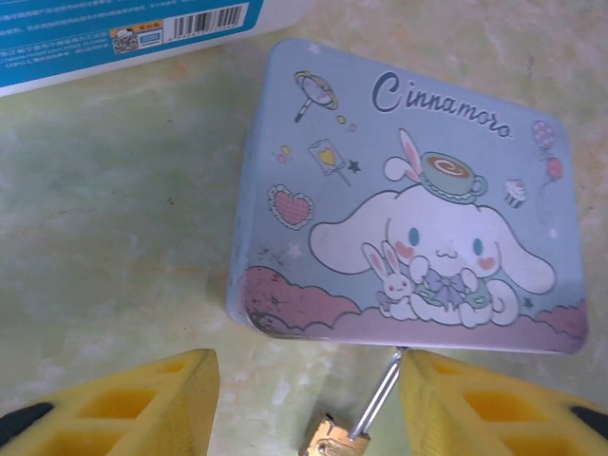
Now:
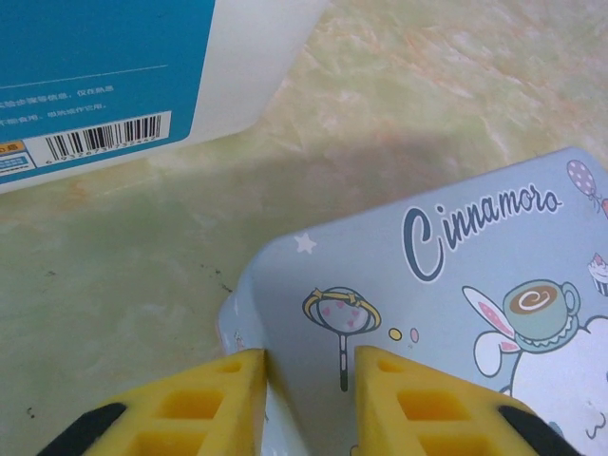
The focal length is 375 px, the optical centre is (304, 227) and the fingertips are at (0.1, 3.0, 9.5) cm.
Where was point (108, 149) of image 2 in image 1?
[205, 32]
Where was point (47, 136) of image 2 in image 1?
[176, 17]
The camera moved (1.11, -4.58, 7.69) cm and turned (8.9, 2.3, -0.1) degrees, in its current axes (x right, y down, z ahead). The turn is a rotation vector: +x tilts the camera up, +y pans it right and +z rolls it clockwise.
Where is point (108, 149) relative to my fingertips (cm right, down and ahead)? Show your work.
Match in image 1: (205, 32)
Lens distortion: small
Without the rotation = (205, 32) rotated by (-8.9, -2.3, 0.1) degrees = (196, 99)
Disparity in x = 196 - 108 = 88 px
Pixels from centre = 196 - 304 = -108 px
Depth = (focal length × move right - pixels from centre × move ahead) / disparity = (375 × 1.11 - (-108) × 7.69) / 88 = (416.25 - (-830.52)) / 88 = 1246.77 / 88 = 14.2 cm
Right of the camera = (x - centre x) × depth / focal length = (108 - 304) × 14.2 / 375 = -7.4 cm
Down from the camera = (y - centre y) × depth / focal length = (149 - 227) × 14.2 / 375 = -3.0 cm
From the fingertips = (right, down, depth) - fingertips = (-7.4, -3.0, 14.2) - (0.1, 3.0, 9.5) = (-7.5, -6.0, 4.7) cm
Between the fingers? no
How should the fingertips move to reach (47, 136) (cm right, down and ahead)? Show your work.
Match in image 1: (176, 17)
Lens distortion: small
Without the rotation = (176, 17) rotated by (-8.9, -2.3, 0.1) degrees = (169, 85)
Disparity in x = 169 - 47 = 122 px
Pixels from centre = 169 - 304 = -135 px
Depth = (focal length × move right - pixels from centre × move ahead) / disparity = (375 × 1.11 - (-135) × 7.69) / 122 = (416.25 - (-1038.15)) / 122 = 1454.4 / 122 = 11.9 cm
Right of the camera = (x - centre x) × depth / focal length = (47 - 304) × 11.9 / 375 = -8.2 cm
Down from the camera = (y - centre y) × depth / focal length = (136 - 227) × 11.9 / 375 = -2.9 cm
From the fingertips = (right, down, depth) - fingertips = (-8.2, -2.9, 11.9) - (0.1, 3.0, 9.5) = (-8.3, -5.9, 2.4) cm
Between the fingers? no
